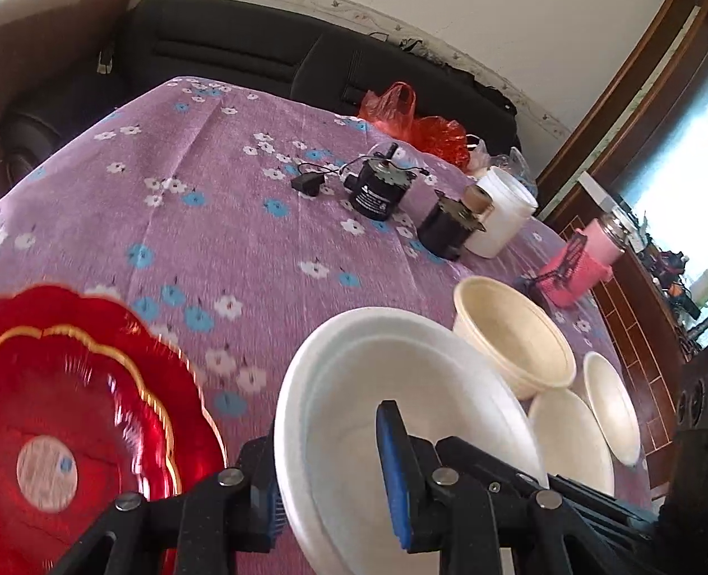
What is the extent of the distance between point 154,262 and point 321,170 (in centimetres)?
25.9

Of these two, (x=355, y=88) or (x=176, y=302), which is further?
(x=355, y=88)

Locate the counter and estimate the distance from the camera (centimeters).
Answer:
(227, 235), 28.8 centimeters

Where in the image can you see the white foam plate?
(338, 447)

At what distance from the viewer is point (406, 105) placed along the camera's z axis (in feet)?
3.206

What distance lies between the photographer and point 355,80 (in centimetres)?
117.3

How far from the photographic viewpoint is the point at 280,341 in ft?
0.801

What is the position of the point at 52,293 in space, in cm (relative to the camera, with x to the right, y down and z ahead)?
(-17.3, -0.2, 14.3)

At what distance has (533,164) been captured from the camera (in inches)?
65.86

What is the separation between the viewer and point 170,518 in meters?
0.061

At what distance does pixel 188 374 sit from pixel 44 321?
101mm

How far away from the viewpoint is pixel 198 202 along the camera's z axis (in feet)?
0.984

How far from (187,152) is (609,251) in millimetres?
570

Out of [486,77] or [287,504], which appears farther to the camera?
[486,77]

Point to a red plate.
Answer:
(47, 436)

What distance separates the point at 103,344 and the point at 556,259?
57.0cm

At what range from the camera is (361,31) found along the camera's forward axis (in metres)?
1.230

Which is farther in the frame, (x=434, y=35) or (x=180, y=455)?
(x=434, y=35)

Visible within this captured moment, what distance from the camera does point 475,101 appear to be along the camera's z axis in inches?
49.84

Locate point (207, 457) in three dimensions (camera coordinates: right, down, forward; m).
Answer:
(-0.069, 0.079, 0.137)
